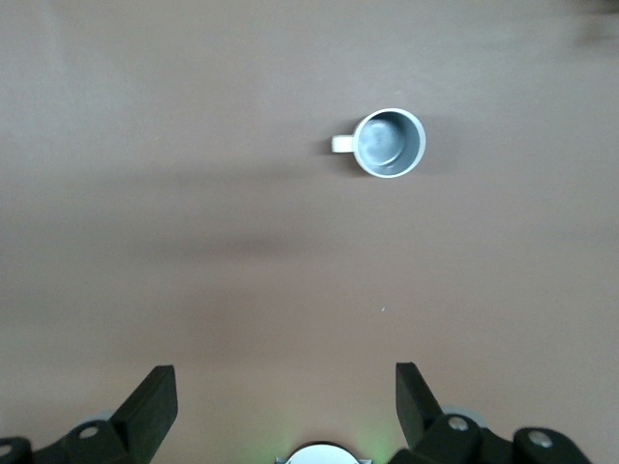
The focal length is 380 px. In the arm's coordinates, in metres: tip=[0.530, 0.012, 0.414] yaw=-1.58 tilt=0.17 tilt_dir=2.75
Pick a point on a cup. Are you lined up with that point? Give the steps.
Cup: pixel (388, 140)
Where the gripper would land: (319, 197)
Offset right in the picture ≈ 0.098 m
Offset up in the picture ≈ 0.083 m
Picture right, in the arm's axes = (cos(yaw), sin(yaw)) = (cos(-1.58), sin(-1.58)) = (-0.009, -1.000)
Picture up, in the arm's axes = (-sin(yaw), cos(yaw)) = (1.000, -0.009)
Move = offset right × picture right + offset up × picture up = 0.098 × (-0.009, -1.000) + 0.083 × (1.000, -0.009) = (0.082, -0.099) m
New position = tip + move = (0.530, 0.012) + (0.082, -0.099) = (0.612, -0.087) m
Length of the move = √(0.082² + (-0.099)²) = 0.129 m
Lined up (within 0.02 m)? 0.129 ≥ 0.02, so no
